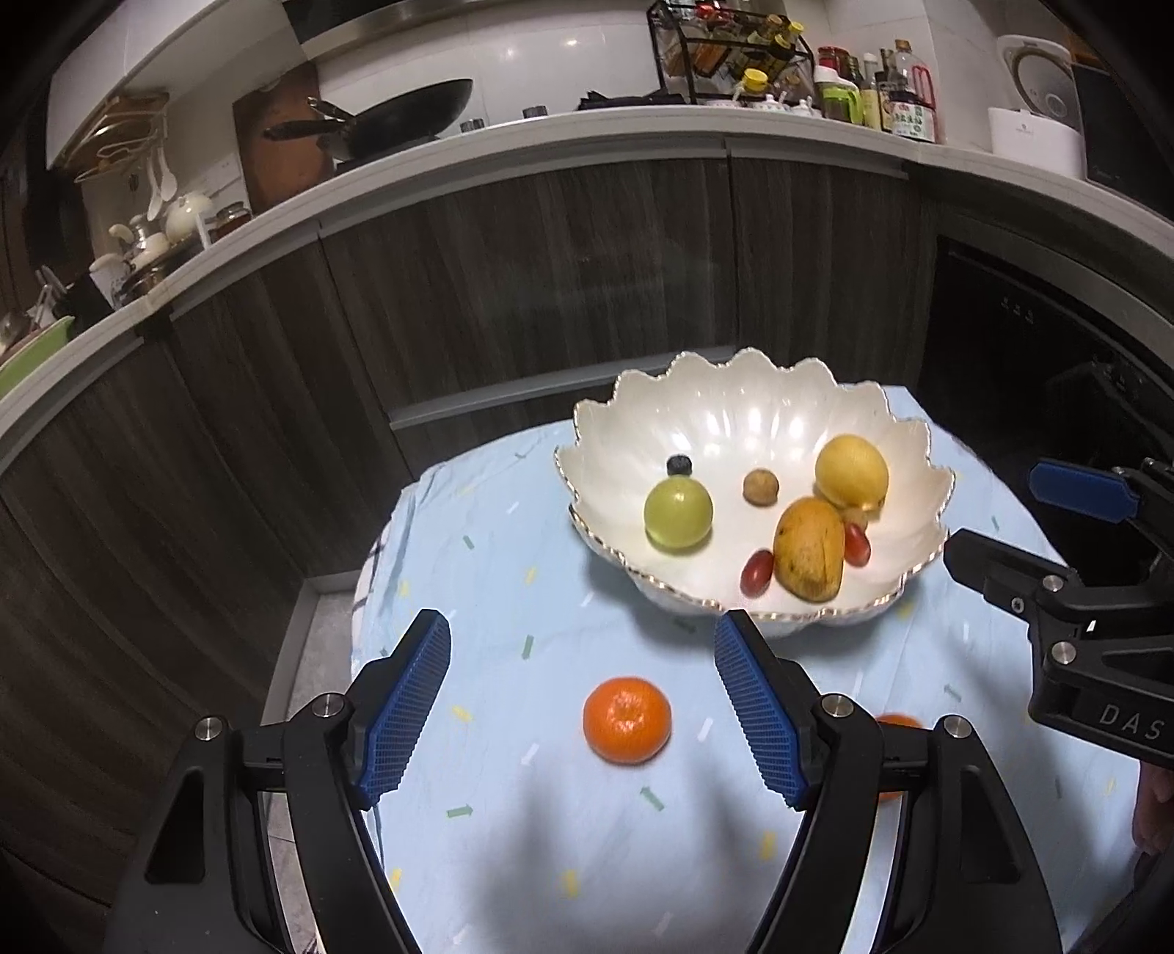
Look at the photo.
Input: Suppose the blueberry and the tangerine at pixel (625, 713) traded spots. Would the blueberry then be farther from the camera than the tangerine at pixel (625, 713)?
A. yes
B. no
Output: B. no
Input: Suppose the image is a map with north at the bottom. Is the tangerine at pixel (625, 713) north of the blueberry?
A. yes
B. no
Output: A. yes
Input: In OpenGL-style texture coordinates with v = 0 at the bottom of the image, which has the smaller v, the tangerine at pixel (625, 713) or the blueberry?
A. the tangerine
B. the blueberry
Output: A. the tangerine
